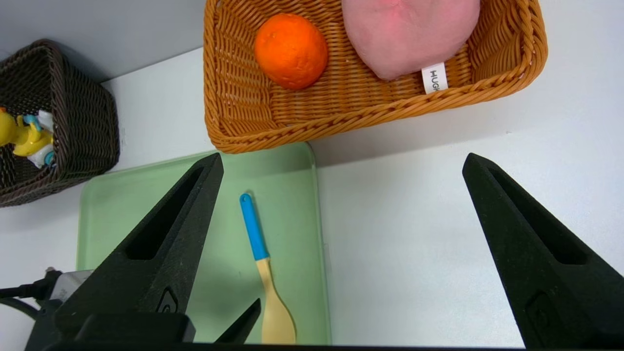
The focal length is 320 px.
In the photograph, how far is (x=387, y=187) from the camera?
1.093ft

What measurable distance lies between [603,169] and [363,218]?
8.42 inches

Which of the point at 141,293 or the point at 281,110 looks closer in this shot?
the point at 141,293

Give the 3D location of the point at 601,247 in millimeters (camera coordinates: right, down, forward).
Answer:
(239, 59, 262)

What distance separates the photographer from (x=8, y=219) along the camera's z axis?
21.94 inches

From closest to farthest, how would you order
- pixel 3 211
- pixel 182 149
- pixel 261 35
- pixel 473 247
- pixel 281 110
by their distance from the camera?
pixel 473 247 → pixel 261 35 → pixel 281 110 → pixel 182 149 → pixel 3 211

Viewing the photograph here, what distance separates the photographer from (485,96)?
23.5cm

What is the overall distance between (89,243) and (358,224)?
0.412 metres

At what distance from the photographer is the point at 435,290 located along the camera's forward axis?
11.80 inches

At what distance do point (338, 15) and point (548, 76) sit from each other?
0.227m

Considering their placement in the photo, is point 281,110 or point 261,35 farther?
point 281,110

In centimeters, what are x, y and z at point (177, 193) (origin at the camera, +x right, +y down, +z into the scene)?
(-4.1, 0.5, 9.4)

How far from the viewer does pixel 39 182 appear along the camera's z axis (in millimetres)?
384

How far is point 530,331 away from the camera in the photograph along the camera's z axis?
78 mm

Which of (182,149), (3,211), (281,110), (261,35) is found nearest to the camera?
(261,35)

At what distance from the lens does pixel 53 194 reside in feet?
1.716

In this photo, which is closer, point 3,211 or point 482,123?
point 482,123

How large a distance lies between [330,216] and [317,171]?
0.054 m

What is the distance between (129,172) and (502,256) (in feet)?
1.617

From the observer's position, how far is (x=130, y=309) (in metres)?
0.061

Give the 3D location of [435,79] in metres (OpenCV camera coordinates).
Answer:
(0.113, -0.092, 0.295)

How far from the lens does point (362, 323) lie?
0.318 meters
